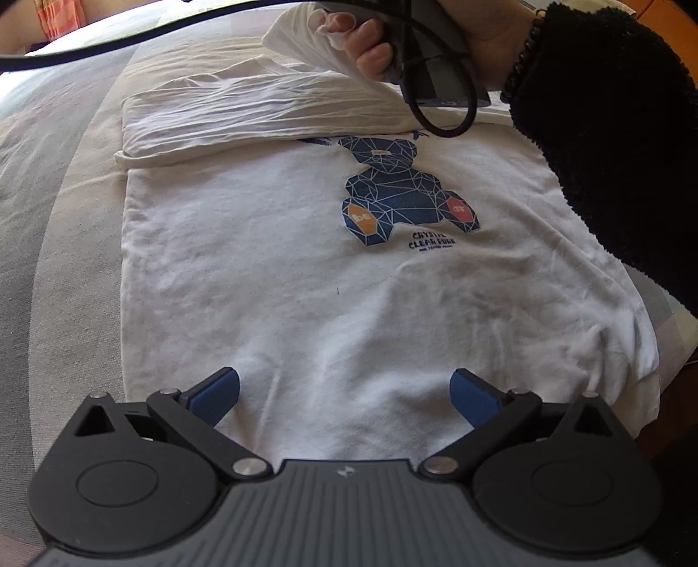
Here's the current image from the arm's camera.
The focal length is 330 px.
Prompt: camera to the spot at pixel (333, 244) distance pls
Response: approximately 19.7cm

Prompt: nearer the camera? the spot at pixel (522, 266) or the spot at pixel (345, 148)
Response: the spot at pixel (522, 266)

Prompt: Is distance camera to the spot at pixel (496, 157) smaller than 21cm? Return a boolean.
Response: false

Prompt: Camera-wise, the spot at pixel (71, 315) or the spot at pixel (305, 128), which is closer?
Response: the spot at pixel (71, 315)

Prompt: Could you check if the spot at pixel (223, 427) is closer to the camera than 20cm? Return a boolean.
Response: true

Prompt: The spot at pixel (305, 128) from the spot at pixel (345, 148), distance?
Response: approximately 4.2cm

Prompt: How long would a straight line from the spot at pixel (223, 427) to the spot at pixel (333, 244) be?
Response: approximately 12.2cm

